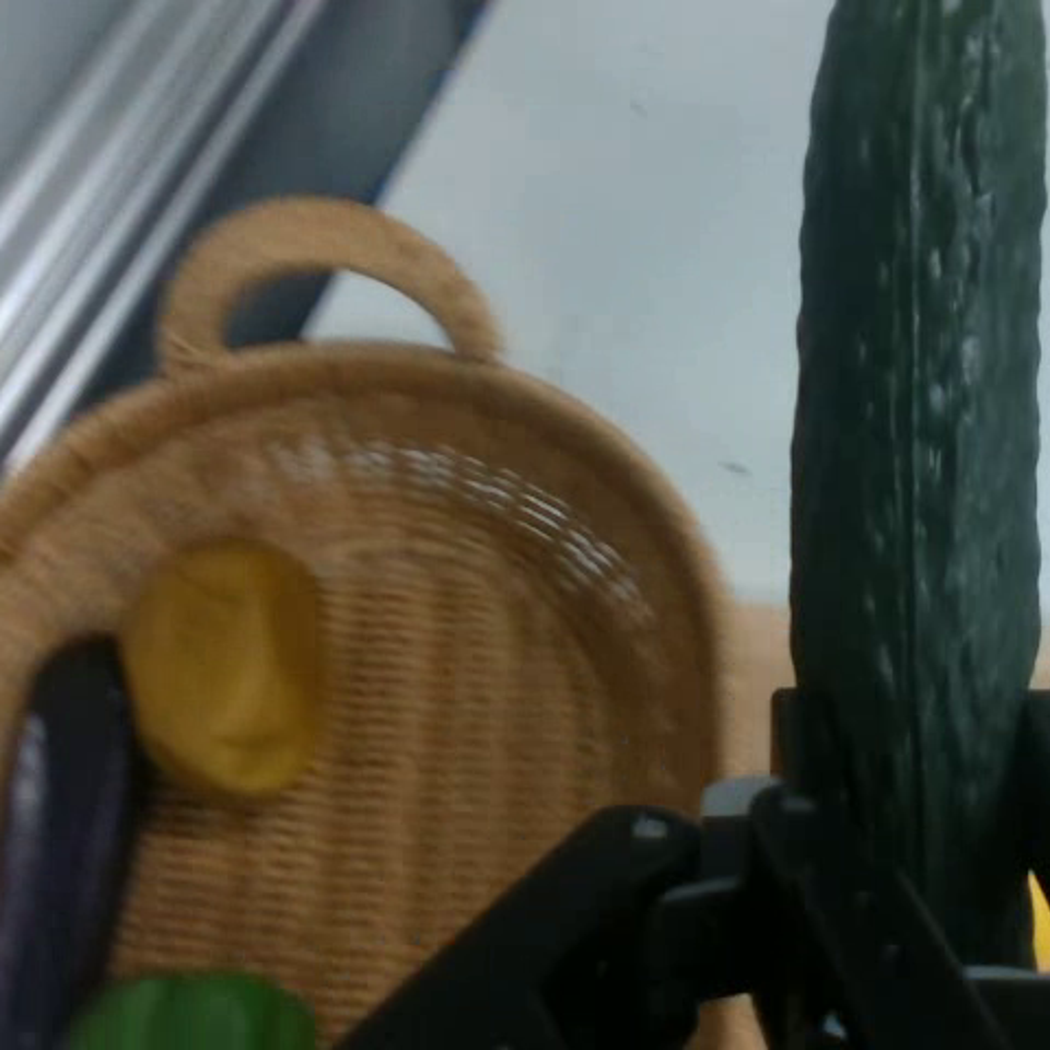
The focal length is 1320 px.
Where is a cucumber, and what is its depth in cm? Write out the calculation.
Pixel: (915, 436)
Opposite edges: (792, 478), (1032, 482)
Apparent size = √((1032 - 792)² + (482 - 478)²) = 240 px
Physical size ≈ 2.9 cm
Depth = focal length · physical size / apparent size = 1320 · 2.9 / 240 = 15.9 cm
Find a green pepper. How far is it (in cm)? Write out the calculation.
Pixel: (211, 1011)
Opposite edges: (86, 1011), (309, 1011)
Apparent size = 309 - 86 = 223 px
Physical size ≈ 6.1 cm
Depth = focal length · physical size / apparent size = 1320 · 6.1 / 223 = 36.1 cm
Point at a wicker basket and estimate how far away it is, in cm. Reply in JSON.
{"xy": [512, 569], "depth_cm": 47.0}
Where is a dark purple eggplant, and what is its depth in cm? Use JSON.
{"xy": [75, 792], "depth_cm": 40.5}
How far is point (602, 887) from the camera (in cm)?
12.1
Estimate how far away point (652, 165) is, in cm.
56.3
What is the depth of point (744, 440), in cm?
50.9
